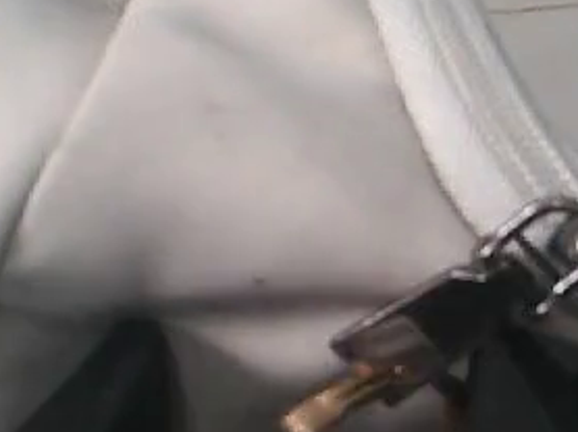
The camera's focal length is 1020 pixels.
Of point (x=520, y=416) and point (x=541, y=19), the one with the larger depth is point (x=541, y=19).
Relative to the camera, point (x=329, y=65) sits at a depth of 12.1cm.
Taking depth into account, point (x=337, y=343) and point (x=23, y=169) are 4.2cm apart.
